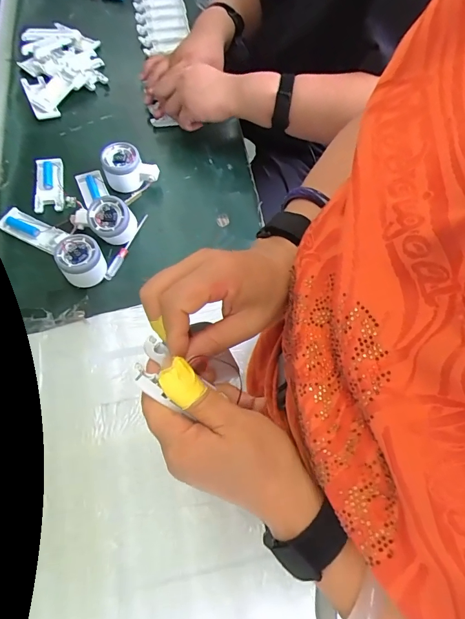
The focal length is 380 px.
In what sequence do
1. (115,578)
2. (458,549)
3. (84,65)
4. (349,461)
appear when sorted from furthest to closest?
1. (84,65)
2. (115,578)
3. (349,461)
4. (458,549)

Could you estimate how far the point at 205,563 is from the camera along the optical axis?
16.10 inches

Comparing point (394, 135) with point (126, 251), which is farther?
point (126, 251)

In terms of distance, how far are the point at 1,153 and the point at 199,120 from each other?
0.327 meters

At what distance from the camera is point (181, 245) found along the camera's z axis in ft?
1.918

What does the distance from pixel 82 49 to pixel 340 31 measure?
47.0 centimetres

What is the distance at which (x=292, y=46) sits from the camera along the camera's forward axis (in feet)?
2.290

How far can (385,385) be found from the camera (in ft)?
0.600

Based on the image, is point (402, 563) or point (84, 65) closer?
point (402, 563)

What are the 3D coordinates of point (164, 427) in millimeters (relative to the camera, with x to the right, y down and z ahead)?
(-42, 73, 237)

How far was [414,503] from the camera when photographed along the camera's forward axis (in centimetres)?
15.6

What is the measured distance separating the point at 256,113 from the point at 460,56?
434 mm

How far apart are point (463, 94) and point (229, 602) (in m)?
0.474

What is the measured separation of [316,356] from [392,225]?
86mm

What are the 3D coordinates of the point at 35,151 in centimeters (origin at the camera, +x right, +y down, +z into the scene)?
(-32.8, -26.3, 63.7)

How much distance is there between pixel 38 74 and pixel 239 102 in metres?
0.394

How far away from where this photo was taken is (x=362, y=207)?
0.674 ft

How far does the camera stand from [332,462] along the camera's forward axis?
0.202 metres

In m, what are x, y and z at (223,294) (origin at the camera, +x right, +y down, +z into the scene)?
(-0.006, -0.010, 0.250)

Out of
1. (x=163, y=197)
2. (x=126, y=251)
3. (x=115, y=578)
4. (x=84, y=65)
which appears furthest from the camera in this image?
(x=84, y=65)

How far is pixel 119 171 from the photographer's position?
57.5 centimetres

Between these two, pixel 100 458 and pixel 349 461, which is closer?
pixel 349 461

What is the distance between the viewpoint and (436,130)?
0.192 m
